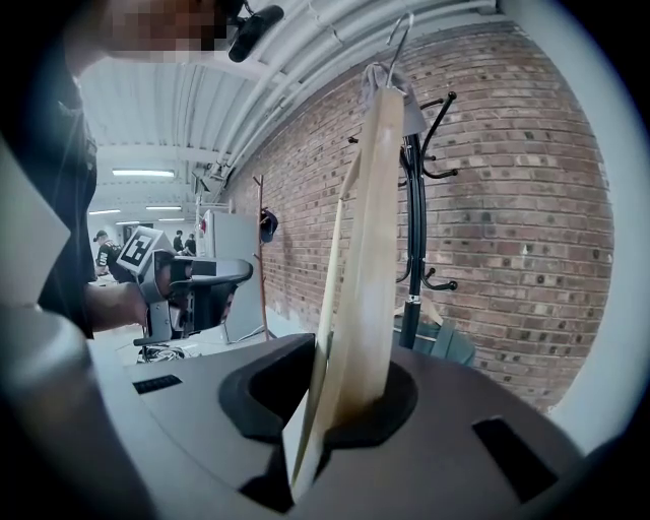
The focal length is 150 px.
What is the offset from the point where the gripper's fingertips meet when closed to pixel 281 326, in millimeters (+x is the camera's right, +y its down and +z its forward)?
(-473, 725, 1500)

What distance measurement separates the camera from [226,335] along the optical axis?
4.850 ft

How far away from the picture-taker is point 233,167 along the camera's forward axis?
2.097m

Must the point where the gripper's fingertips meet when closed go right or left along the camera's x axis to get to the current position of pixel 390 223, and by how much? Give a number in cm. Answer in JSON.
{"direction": "right", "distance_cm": 3.8}

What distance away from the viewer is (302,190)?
1184 millimetres

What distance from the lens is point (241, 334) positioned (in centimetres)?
160.2

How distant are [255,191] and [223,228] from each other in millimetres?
717

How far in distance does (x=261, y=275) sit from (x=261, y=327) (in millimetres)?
1014

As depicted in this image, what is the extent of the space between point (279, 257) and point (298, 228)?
42.2 centimetres

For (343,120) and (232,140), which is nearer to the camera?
(343,120)

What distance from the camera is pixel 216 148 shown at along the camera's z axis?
204.8 cm

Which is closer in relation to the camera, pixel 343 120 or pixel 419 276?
pixel 419 276

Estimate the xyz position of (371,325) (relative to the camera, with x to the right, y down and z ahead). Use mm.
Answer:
(20, 29, 61)

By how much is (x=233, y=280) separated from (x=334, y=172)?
3.218 feet

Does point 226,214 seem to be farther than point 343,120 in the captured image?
Yes

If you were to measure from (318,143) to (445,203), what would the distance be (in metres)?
0.966

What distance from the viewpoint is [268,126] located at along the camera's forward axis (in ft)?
4.522

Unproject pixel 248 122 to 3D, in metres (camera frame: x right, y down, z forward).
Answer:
(-0.869, -1.538, 1.307)

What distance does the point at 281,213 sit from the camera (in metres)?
1.422

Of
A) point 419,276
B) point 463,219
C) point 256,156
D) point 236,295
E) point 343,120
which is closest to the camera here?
point 419,276

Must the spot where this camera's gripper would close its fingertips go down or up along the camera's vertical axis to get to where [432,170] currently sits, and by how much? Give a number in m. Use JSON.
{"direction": "up", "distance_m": 0.446}

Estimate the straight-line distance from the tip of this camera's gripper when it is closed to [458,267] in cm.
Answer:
71.0

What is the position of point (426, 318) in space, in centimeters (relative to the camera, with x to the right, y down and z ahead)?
(35.1, 21.2, 45.6)

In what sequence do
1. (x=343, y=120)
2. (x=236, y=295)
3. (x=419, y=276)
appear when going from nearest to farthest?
(x=419, y=276) → (x=343, y=120) → (x=236, y=295)

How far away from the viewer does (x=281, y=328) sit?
160.9 cm

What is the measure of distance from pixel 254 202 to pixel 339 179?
1425mm

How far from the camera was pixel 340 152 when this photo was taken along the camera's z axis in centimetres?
88.7
